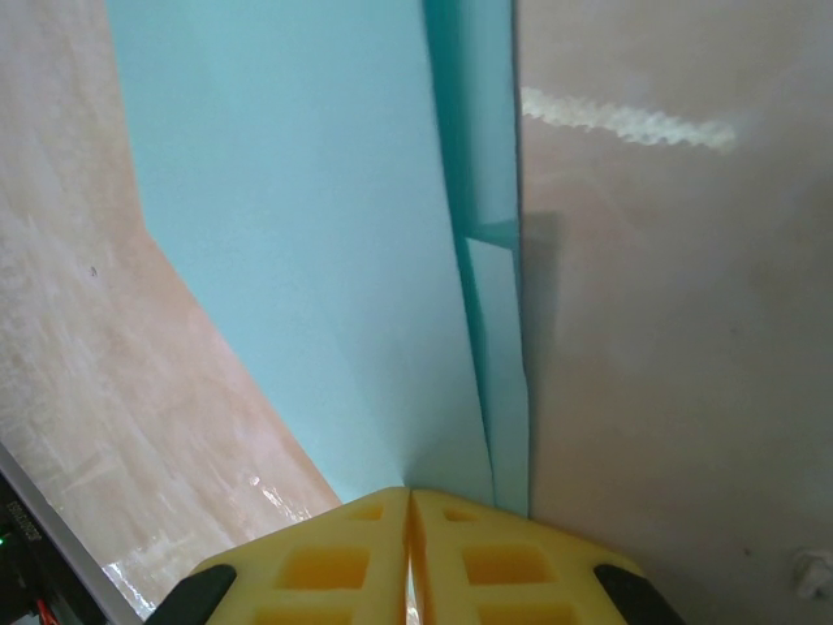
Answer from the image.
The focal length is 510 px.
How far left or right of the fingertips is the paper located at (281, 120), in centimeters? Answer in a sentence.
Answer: The left/right displacement of the paper located at (281, 120) relative to the tool tip is 2.2 cm to the left.
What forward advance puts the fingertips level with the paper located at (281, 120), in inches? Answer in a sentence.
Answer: The forward offset of the paper located at (281, 120) from the gripper's fingertips along the tool axis is 0.8 in.
